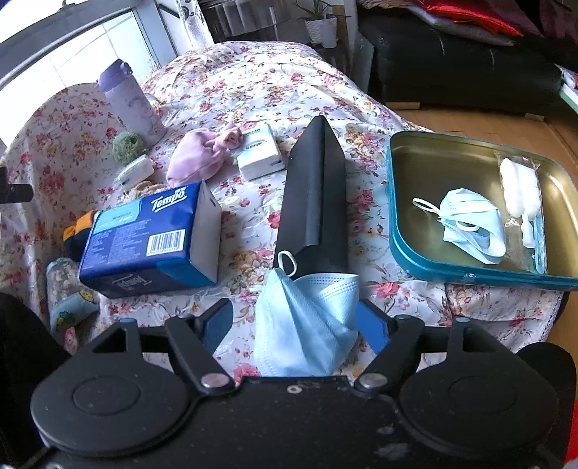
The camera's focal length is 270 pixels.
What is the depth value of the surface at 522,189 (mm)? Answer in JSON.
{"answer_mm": 238}
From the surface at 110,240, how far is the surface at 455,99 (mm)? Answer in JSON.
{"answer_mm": 1226}
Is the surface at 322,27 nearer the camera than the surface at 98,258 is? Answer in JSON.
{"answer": false}
